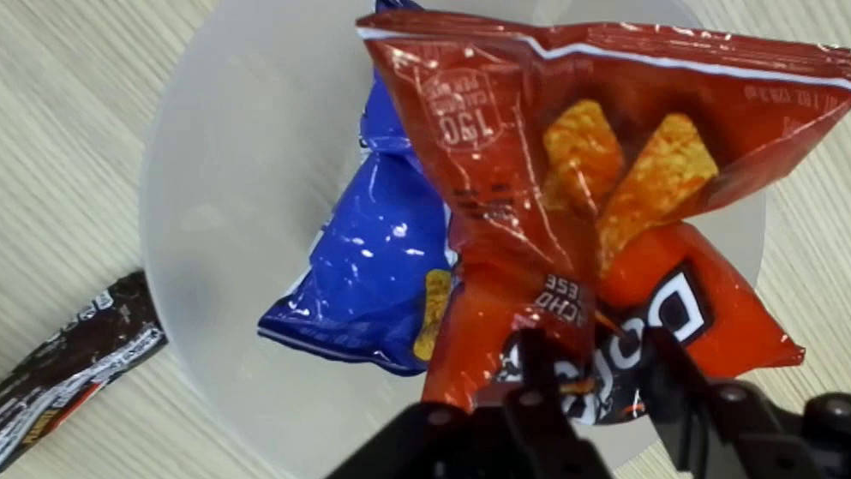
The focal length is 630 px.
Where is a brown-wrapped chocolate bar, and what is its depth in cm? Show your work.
Location: (110, 337)
Edges: (33, 352), (77, 407)
Span in the image = sqrt((77 - 33)^2 + (407 - 352)^2) = 70 px
Real span: about 3.0 cm
Depth = focal length * real span / span in the image = 630 * 3.0 / 70 = 27.0 cm
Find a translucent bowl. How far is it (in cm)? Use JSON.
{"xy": [251, 151], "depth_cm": 22.6}
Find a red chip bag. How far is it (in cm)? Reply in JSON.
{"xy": [594, 129], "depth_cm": 15.6}
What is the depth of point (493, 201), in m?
0.160
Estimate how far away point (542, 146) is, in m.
0.157
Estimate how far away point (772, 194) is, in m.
0.300
